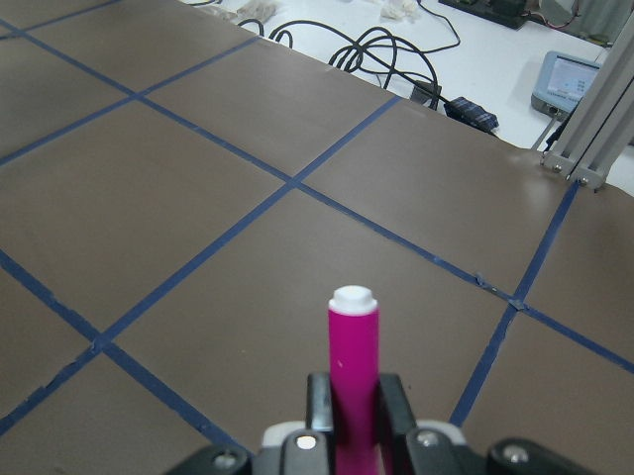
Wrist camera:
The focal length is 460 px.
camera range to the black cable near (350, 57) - 806 mm
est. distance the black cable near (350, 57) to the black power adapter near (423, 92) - 161 mm
